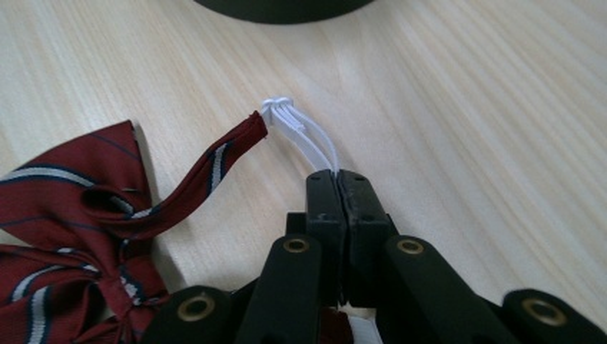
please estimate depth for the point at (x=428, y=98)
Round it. Seen from the camera, the point at (x=428, y=98) lies at a depth of 0.14 metres.
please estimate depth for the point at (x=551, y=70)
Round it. Seen from the camera, the point at (x=551, y=70) lies at a depth of 0.14 metres.
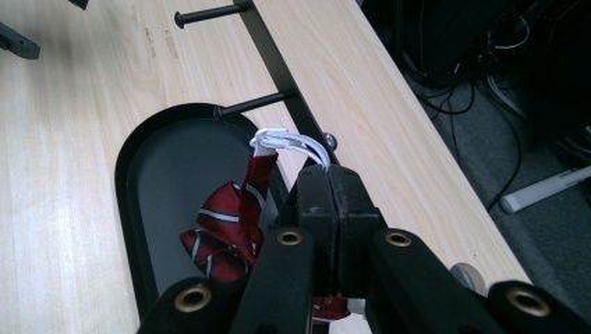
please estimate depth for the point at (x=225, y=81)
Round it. Seen from the camera, the point at (x=225, y=81) lies at a depth of 0.39 metres.
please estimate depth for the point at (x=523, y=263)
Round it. Seen from the camera, the point at (x=523, y=263) lies at a depth of 1.11 metres.
